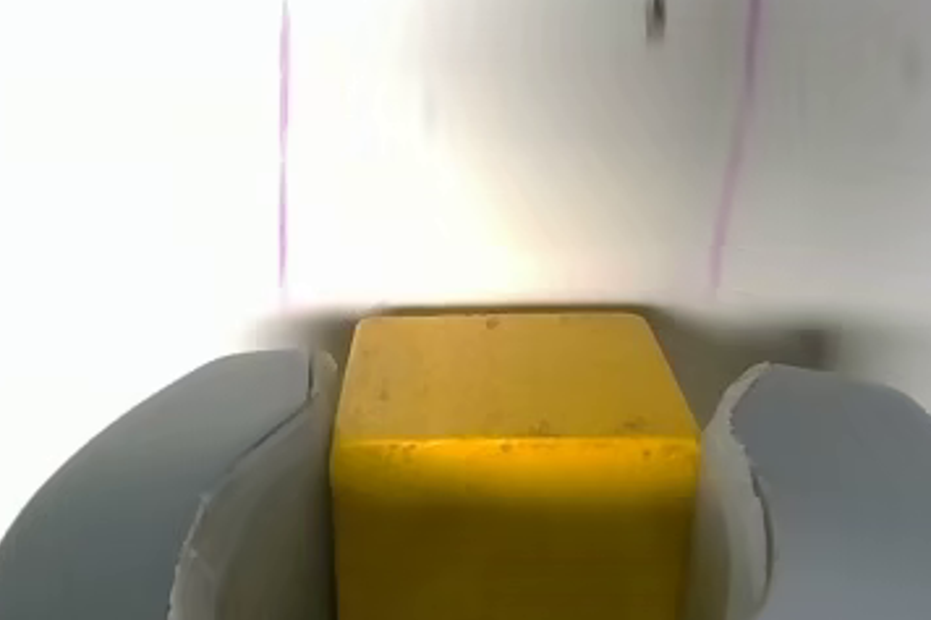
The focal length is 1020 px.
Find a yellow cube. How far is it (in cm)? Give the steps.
Pixel: (516, 453)
Edge pixels: (336, 520), (689, 520)
Apparent span = 689 - 336 = 353 px
Physical span ~ 3.7 cm
Distance = focal length * physical span / apparent span = 1020 * 3.7 / 353 = 10.7 cm
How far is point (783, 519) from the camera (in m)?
0.080
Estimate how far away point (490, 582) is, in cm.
11.2
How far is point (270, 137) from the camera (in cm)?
14.5
